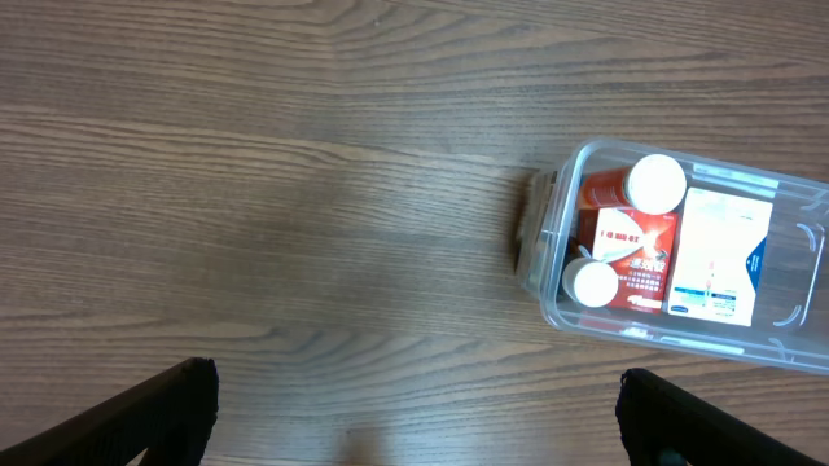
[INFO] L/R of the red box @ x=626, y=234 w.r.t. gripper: right
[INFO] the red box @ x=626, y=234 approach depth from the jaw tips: 24 centimetres
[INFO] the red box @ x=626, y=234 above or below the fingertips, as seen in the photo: above
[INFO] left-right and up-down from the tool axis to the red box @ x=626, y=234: right: 17 centimetres; down: 8 centimetres
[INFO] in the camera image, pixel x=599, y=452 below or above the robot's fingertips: below
